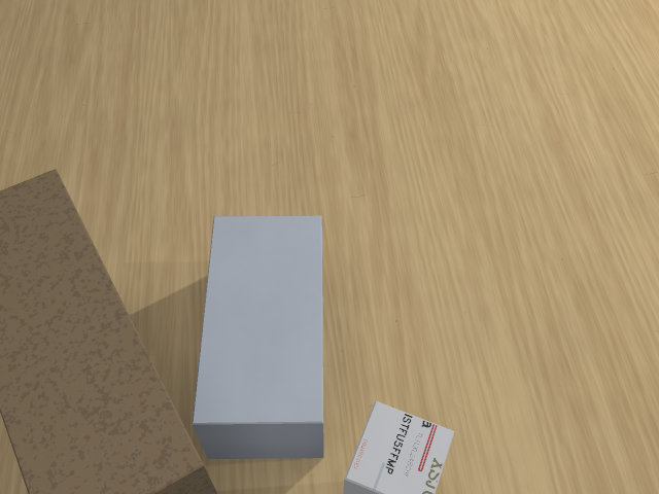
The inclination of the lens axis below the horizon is 55°.
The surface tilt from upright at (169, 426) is 90°.
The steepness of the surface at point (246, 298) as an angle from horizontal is 0°.
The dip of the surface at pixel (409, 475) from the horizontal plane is 0°.
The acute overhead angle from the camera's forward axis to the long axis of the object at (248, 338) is 1°.
